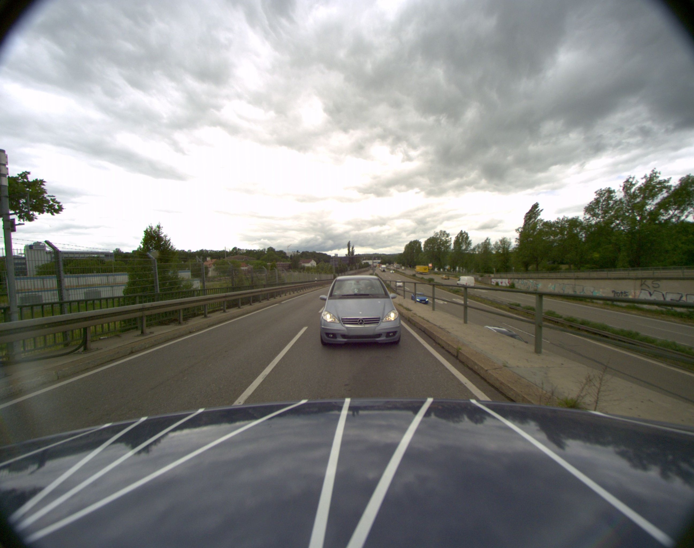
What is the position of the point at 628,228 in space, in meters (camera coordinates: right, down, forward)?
(46.28, -7.90, 40.28)

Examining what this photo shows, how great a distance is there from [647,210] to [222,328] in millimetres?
62581

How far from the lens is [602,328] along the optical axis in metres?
19.2

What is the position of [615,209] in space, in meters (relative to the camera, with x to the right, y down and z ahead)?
(46.14, -11.55, 42.17)

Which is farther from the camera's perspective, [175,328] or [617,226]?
[617,226]

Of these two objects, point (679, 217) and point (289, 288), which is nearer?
point (289, 288)

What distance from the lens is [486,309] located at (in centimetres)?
3174

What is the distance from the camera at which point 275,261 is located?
27.3 meters

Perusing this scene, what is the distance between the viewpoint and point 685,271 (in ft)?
98.1

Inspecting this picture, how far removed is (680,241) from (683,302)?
13.0m

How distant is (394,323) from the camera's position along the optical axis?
5208 mm

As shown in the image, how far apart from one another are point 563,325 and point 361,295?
84.5 feet

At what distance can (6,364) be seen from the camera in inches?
163

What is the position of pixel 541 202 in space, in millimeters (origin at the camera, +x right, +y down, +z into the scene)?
(52200, -19892, 65836)

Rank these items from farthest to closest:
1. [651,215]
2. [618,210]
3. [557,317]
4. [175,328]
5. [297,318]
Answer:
1. [618,210]
2. [651,215]
3. [557,317]
4. [297,318]
5. [175,328]

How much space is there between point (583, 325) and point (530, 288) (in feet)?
103

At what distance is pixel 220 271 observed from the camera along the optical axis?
11.6 m

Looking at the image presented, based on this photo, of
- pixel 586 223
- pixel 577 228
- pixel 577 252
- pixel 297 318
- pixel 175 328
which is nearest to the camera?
pixel 175 328

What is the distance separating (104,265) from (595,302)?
50.2 meters

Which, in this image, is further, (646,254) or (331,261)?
(331,261)

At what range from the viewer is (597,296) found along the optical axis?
112 ft

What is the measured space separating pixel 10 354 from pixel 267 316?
274 inches

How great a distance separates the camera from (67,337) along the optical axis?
446cm
